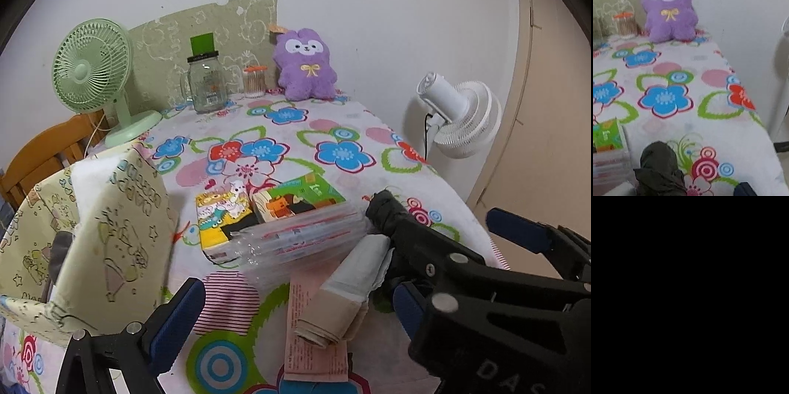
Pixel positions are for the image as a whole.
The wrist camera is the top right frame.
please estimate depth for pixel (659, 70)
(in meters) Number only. 0.378
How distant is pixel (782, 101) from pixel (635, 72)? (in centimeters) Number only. 56.5
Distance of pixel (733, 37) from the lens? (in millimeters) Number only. 682
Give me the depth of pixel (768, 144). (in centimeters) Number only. 22.4
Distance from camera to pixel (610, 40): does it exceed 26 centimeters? Yep.
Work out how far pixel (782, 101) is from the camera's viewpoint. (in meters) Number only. 0.712
